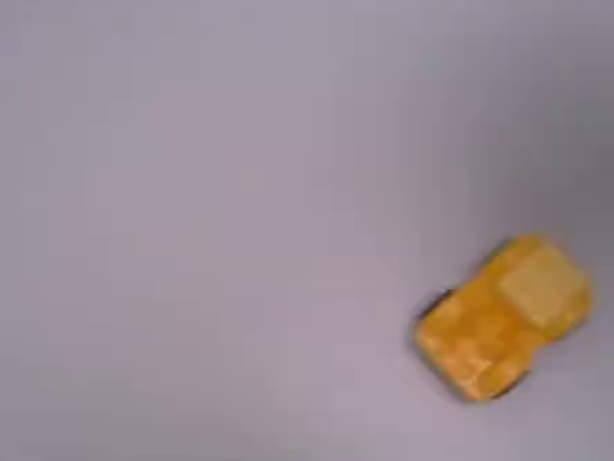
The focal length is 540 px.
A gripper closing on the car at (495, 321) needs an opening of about 2.0 in.
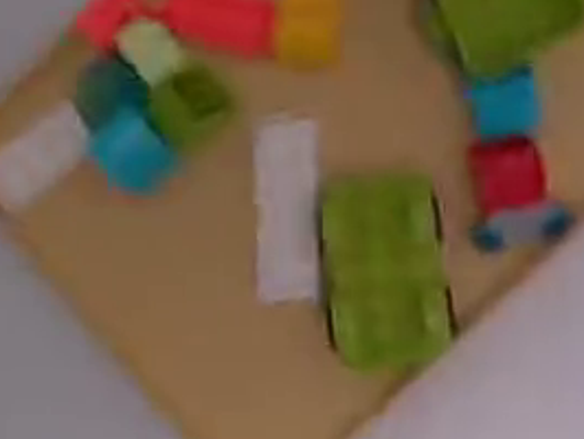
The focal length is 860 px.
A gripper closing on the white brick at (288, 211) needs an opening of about 1.3 in.
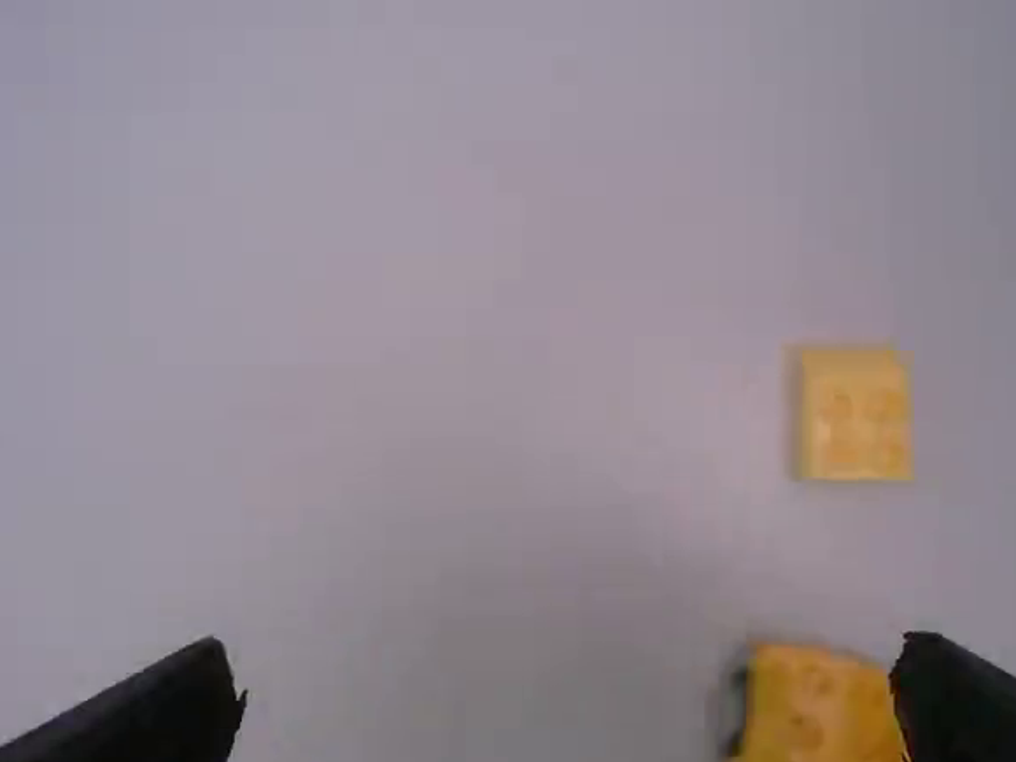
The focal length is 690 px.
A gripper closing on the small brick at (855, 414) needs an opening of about 1.5 in.
